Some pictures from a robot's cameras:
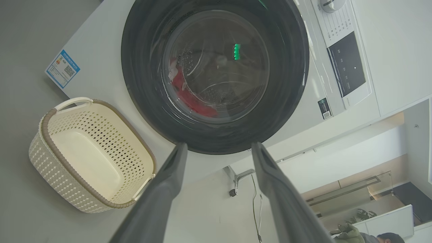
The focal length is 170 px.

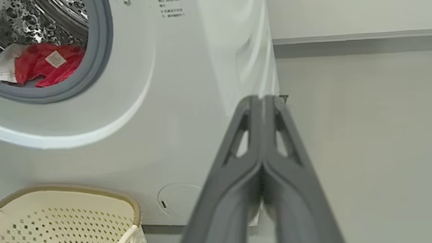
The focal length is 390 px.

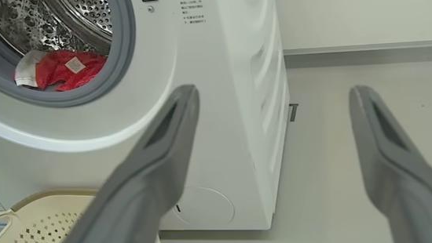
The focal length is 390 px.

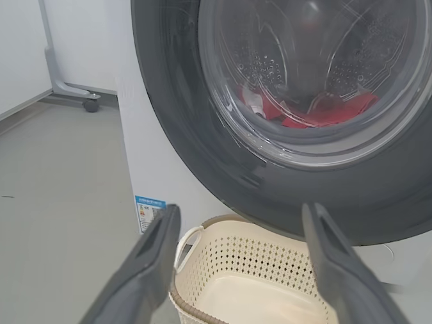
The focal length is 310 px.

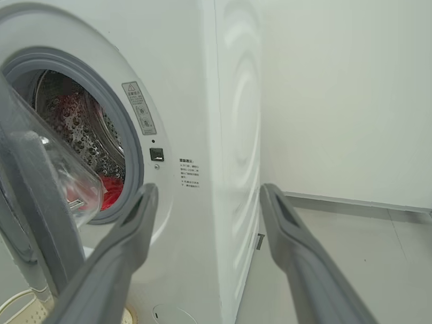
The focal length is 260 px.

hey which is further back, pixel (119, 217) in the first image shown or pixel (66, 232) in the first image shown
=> Pixel (119, 217) in the first image shown
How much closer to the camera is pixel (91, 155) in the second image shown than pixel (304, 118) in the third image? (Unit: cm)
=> 32.7 centimetres
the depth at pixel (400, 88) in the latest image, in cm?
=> About 72.3 centimetres
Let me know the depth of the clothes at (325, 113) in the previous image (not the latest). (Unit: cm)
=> About 43.9 centimetres
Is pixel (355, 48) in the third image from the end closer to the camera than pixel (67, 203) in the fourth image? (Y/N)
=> N
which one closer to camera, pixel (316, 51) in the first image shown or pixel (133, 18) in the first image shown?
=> Pixel (133, 18) in the first image shown
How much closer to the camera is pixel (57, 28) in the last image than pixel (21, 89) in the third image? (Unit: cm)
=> 28.3 centimetres
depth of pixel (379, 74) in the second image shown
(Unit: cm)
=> About 97.1 centimetres
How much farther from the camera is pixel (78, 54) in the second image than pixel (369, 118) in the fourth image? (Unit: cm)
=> 27.3 centimetres
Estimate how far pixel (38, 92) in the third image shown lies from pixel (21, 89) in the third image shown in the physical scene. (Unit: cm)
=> About 2.8 centimetres
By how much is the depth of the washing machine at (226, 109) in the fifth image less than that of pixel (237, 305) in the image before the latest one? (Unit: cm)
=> 9.2 centimetres
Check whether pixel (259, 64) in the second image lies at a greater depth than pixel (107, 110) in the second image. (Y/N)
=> Y
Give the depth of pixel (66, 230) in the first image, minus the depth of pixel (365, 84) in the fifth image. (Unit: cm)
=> -38.7 centimetres
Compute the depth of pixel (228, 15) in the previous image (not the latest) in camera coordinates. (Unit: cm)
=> About 39.4 centimetres
